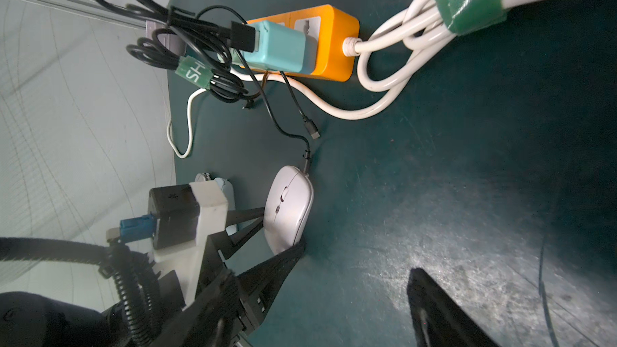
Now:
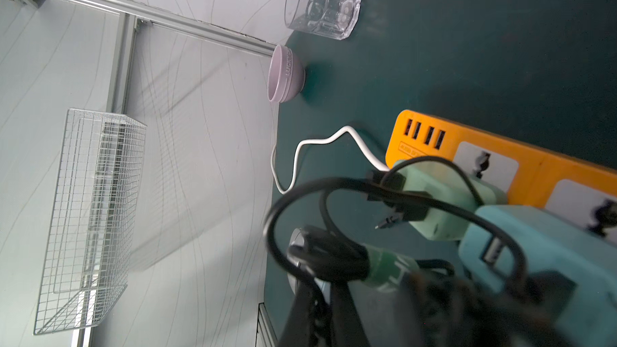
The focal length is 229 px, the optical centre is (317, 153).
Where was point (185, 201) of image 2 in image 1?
[63, 192]
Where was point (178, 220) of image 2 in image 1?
[55, 215]
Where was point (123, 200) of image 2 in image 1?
out of view
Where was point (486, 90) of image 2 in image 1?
[284, 2]
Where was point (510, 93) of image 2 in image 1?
[293, 0]
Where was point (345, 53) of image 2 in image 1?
[213, 7]
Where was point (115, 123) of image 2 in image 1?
out of view
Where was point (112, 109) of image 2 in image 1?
out of view
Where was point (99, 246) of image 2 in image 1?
out of view
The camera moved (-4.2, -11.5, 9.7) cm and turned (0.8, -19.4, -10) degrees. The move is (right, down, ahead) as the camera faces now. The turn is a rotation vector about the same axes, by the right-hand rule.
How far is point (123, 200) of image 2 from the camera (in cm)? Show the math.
In image 1: out of view, so can't triangulate
Depth by eye ≈ 55.4 cm
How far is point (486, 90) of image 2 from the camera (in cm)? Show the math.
In image 1: (284, 2)
Lens distortion: small, but non-square pixels can throw off triangulation
Depth by eye ≈ 16.5 cm
